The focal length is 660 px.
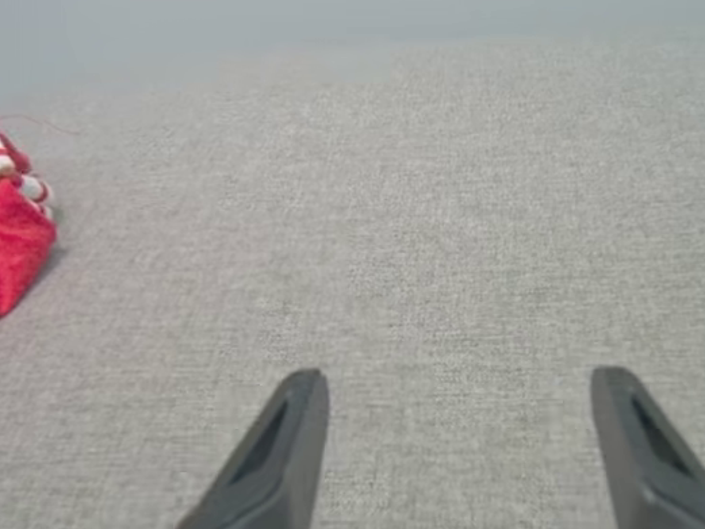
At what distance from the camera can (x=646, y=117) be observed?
0.260 metres

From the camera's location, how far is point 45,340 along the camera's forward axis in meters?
0.218

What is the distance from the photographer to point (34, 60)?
763mm

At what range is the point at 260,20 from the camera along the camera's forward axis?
27.45 inches

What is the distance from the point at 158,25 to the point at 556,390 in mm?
660

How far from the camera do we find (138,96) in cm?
38.2

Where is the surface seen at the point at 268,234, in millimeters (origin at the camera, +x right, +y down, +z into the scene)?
(-28, -9, 239)

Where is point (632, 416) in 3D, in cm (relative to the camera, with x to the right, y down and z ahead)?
(3.9, 2.1, 8.6)

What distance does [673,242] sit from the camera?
193 mm

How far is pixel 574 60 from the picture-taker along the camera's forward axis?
0.327m

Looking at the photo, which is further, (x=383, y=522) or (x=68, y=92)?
(x=68, y=92)

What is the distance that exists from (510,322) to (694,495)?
0.112 meters

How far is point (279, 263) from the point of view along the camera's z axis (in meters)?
0.224

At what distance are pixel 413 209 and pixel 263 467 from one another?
0.162m

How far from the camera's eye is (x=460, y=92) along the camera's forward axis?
0.310m

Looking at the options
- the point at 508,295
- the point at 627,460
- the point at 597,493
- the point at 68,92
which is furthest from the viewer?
the point at 68,92

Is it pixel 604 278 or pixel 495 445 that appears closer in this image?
pixel 495 445

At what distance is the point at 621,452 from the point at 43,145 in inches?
13.00

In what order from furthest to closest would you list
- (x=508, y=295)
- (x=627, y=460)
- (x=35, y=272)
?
1. (x=35, y=272)
2. (x=508, y=295)
3. (x=627, y=460)

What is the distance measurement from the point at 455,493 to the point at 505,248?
0.290 ft

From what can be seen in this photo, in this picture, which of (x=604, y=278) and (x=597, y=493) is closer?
(x=597, y=493)

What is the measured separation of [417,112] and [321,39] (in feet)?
1.404

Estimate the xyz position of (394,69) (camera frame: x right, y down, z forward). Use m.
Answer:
(0.022, -0.098, 0.353)
